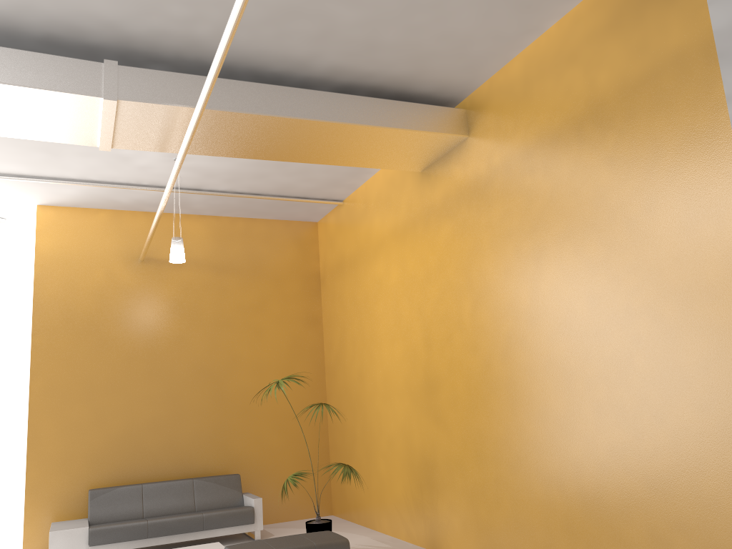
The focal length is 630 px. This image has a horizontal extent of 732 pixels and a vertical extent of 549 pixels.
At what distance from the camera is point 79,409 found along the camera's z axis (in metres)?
8.28

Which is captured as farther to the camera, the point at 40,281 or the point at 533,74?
the point at 40,281

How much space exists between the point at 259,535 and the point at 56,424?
2967 mm

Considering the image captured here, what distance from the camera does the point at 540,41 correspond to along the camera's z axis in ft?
17.5

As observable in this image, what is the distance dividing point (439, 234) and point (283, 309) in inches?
147

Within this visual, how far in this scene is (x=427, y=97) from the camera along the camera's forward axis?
20.6 feet

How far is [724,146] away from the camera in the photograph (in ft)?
12.4

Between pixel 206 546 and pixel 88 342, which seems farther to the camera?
pixel 88 342

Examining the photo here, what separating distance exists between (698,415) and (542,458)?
1555mm

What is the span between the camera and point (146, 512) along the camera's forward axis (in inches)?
311

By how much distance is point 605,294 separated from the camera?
460 centimetres

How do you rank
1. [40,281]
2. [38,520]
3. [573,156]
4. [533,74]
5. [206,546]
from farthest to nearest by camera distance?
[40,281], [38,520], [206,546], [533,74], [573,156]

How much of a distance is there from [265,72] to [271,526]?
6.16m

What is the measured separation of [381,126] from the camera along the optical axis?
19.3 ft

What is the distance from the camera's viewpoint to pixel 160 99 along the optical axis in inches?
200

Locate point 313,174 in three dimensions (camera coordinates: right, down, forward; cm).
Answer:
(-68, -128, 815)

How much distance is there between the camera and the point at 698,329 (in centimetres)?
390

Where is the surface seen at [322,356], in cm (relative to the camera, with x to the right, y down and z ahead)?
(-68, 127, 980)

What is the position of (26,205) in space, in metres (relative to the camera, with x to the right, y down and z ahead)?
(-4.60, -0.93, 8.59)

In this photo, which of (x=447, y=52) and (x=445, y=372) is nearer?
(x=447, y=52)

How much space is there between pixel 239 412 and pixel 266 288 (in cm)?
188

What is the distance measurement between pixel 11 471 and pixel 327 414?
425 centimetres

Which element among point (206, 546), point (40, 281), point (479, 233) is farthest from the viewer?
point (40, 281)
